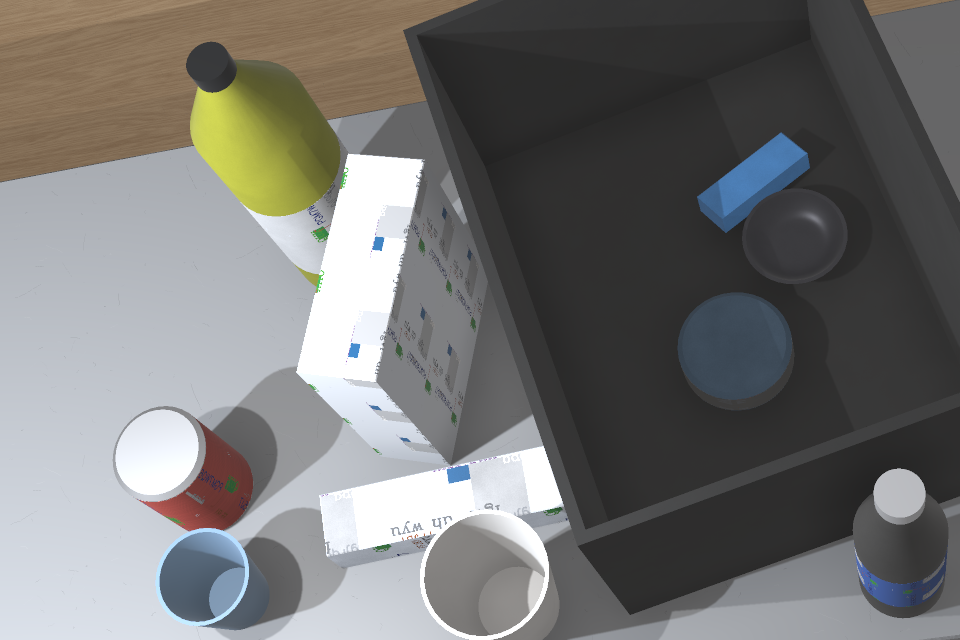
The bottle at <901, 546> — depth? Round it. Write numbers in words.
one hundred seven centimetres
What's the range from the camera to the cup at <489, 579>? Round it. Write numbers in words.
one hundred thirty centimetres
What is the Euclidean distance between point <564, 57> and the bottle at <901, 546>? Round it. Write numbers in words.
forty-six centimetres
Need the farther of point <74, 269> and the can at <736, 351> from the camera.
point <74, 269>
